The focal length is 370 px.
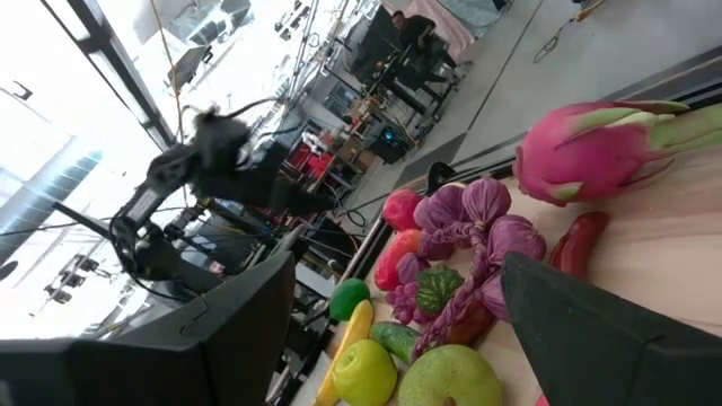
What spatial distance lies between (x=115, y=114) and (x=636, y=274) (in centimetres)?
370.9

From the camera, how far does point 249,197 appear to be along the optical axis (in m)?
0.553

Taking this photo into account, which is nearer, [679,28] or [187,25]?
[679,28]

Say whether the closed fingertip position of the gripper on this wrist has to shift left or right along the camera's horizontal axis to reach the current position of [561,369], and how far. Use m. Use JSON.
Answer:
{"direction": "right", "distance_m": 0.032}

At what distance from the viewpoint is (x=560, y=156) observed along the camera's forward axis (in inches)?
10.91

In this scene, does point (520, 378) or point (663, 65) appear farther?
point (663, 65)

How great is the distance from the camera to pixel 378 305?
0.617m

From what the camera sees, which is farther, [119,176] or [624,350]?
[119,176]

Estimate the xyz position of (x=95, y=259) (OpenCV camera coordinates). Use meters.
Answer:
(-2.490, 0.534, 3.381)

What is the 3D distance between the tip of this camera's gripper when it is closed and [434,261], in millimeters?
409

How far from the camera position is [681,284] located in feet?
0.731

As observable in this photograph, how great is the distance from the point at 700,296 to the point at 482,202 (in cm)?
18.4

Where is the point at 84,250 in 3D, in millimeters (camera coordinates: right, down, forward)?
(-2555, 444, 3329)

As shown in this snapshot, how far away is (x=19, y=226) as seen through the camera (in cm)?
278.3

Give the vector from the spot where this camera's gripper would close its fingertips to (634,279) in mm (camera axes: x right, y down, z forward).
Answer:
(175, 34, 142)

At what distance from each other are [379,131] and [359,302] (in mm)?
3174

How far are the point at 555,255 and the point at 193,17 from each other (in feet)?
13.091

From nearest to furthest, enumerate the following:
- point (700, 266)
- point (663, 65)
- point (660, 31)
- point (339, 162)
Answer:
point (700, 266), point (663, 65), point (660, 31), point (339, 162)

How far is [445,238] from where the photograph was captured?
45.4 centimetres

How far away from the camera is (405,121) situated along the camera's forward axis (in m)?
3.673

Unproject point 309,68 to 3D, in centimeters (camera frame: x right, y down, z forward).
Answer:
(-60.9, -149.9, 411.0)

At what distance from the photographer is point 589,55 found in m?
2.170

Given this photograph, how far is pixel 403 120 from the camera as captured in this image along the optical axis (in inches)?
144.52

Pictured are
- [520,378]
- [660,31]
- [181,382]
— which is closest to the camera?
[181,382]

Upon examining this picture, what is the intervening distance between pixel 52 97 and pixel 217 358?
3488 millimetres

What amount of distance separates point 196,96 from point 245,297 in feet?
13.608

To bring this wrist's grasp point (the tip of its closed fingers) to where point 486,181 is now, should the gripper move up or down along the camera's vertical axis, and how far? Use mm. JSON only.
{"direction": "up", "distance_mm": 40}
